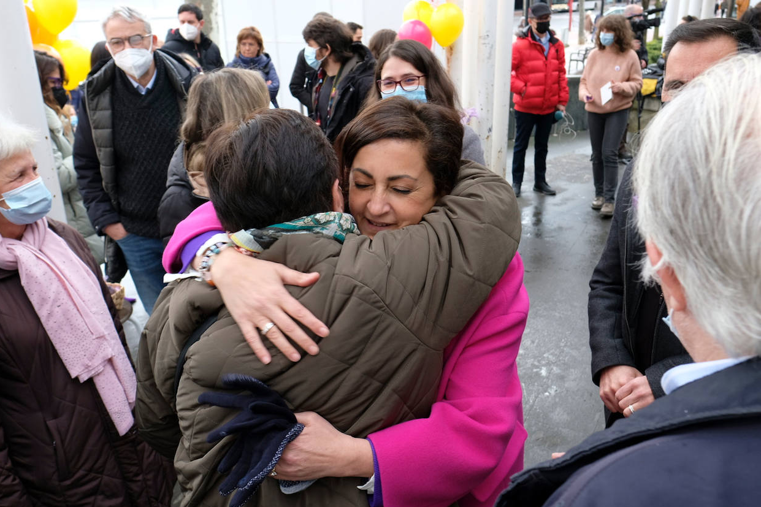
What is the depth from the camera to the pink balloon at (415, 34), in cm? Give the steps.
Edge pixels: (398, 29), (432, 41)
Actual size parallel to the image plane ≈ 34.3 cm
Apparent size = √((432 − 398)² + (41 − 29)²) = 36 px
Focal length ≈ 600 px
Distance = focal length × actual size ÷ apparent size = 600 × 34.3 ÷ 36 = 571.7 cm
